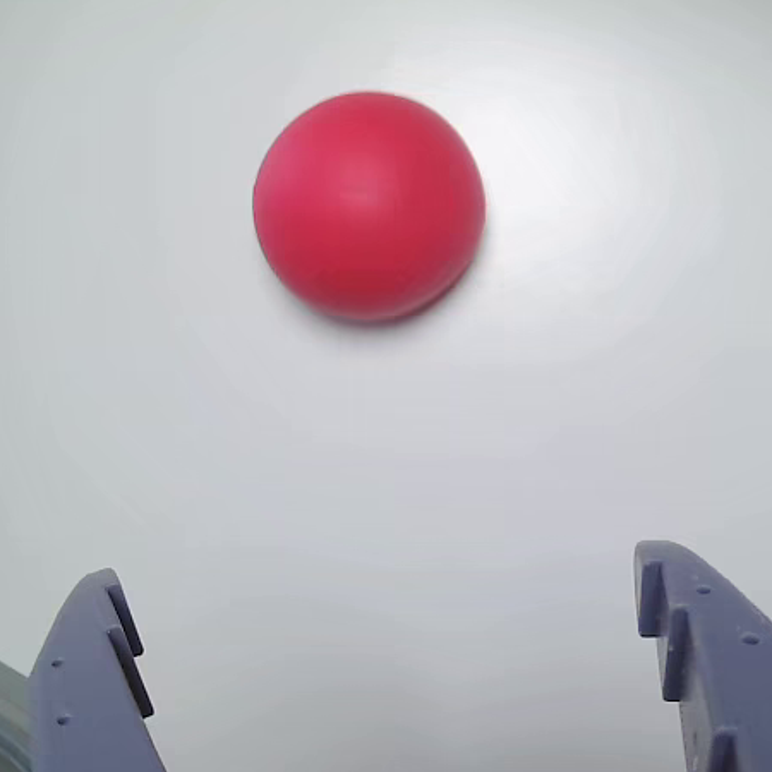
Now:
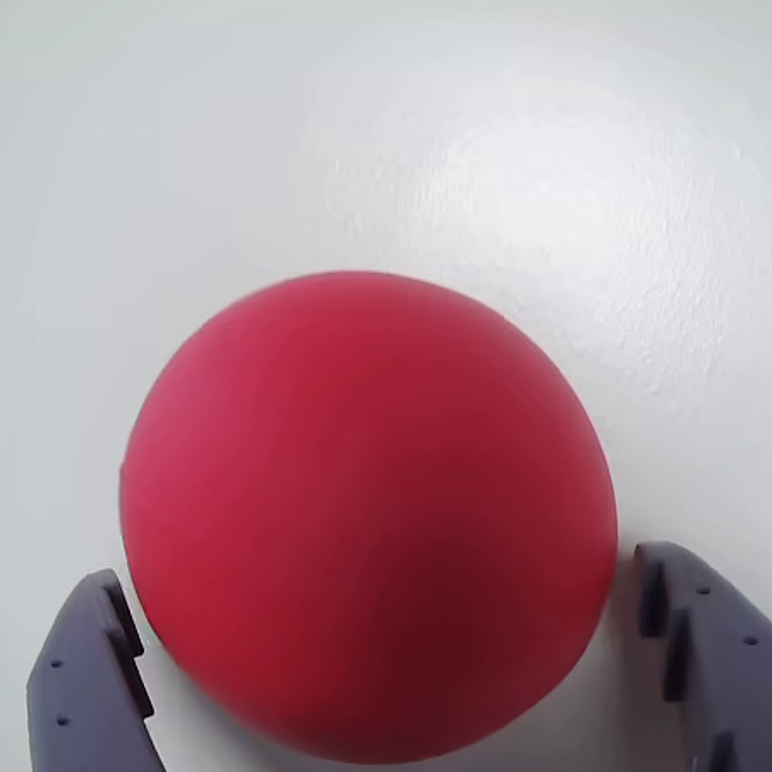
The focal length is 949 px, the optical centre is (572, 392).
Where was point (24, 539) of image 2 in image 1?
[170, 310]
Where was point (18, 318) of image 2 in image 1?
[166, 189]
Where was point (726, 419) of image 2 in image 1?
[548, 194]
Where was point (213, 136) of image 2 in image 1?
[278, 84]
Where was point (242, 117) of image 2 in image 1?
[293, 74]
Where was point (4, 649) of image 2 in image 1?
[150, 383]
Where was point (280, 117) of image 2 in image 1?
[313, 72]
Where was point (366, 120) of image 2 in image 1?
[358, 70]
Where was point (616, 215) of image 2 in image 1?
[485, 101]
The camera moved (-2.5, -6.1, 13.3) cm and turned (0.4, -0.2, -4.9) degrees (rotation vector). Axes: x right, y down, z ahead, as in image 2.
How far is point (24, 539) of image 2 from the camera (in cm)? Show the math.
Same point in image 1: (170, 310)
Lens distortion: too large to triangulate
Depth ≈ 14.1 cm
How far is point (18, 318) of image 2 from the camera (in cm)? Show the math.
Same point in image 1: (166, 189)
Lens distortion: too large to triangulate
Depth ≈ 14.1 cm
